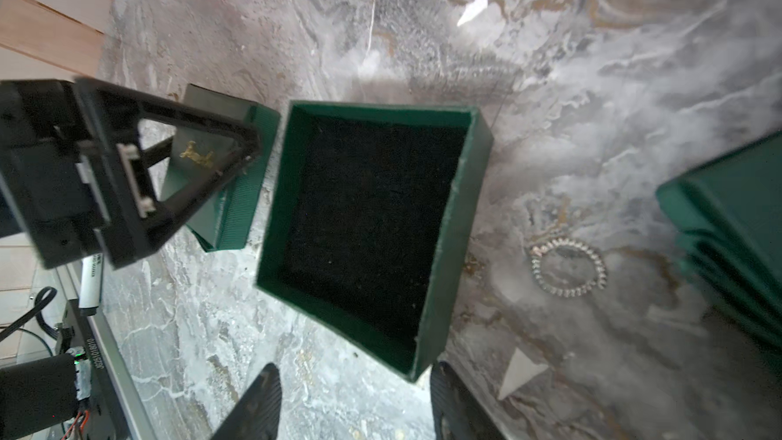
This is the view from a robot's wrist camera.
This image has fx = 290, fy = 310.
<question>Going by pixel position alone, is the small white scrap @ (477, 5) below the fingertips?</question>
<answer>No.</answer>
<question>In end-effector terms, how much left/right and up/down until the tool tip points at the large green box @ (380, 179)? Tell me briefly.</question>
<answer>That's 0.008 m to the right and 0.041 m up.</answer>
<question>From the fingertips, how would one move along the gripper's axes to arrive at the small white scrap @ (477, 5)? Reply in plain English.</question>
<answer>0.047 m to the right, 0.105 m up and 0.081 m forward in the hand's frame.</answer>
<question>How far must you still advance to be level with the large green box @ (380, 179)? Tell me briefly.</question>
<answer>0.060 m or so.</answer>
